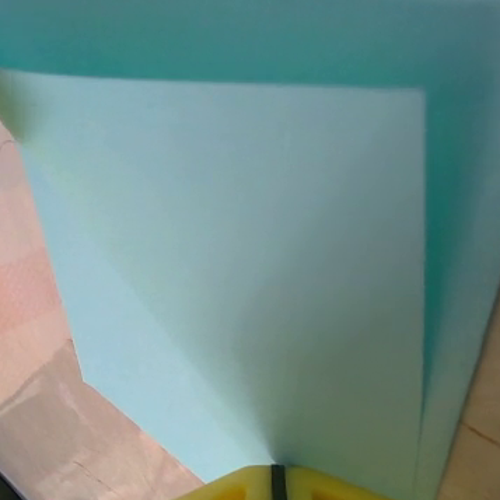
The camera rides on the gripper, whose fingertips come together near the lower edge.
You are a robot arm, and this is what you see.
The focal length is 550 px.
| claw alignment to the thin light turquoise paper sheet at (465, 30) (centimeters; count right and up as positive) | (1, 7) |
